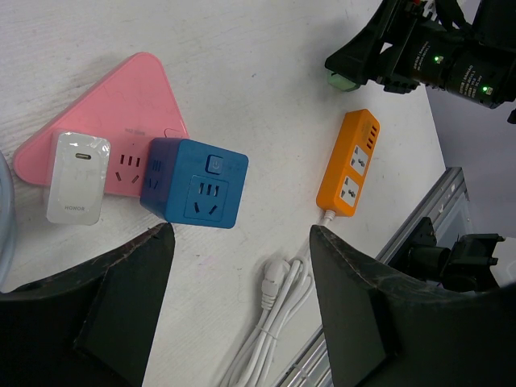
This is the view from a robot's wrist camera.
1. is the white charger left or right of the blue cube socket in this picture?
left
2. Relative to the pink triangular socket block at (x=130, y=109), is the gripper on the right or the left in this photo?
right
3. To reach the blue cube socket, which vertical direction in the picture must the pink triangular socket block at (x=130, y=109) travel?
down
